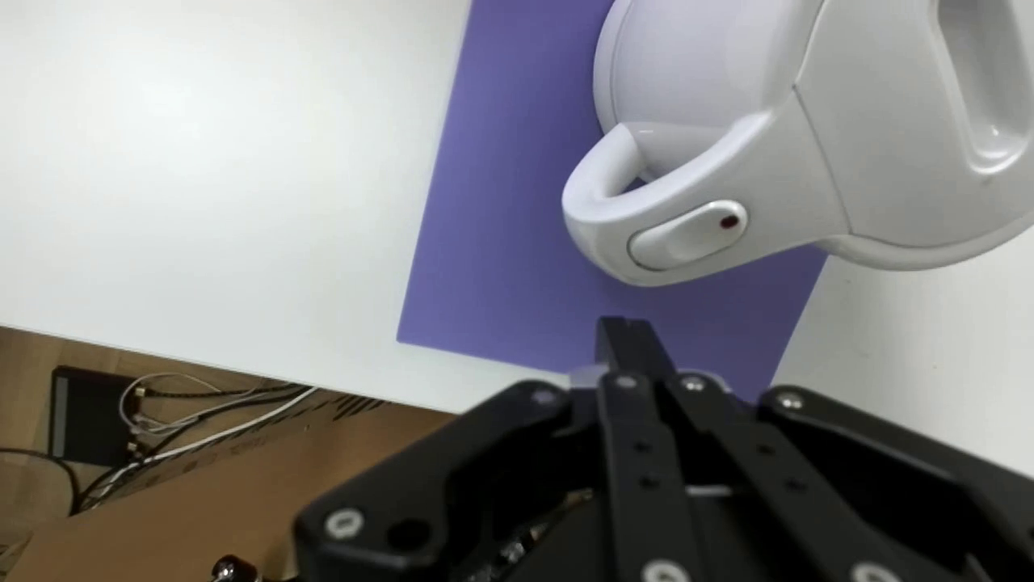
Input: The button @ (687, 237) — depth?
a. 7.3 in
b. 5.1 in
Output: a
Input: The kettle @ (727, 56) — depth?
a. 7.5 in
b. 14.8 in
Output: a
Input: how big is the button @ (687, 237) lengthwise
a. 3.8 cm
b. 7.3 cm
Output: a
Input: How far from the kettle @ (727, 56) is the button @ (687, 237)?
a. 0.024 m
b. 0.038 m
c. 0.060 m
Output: c
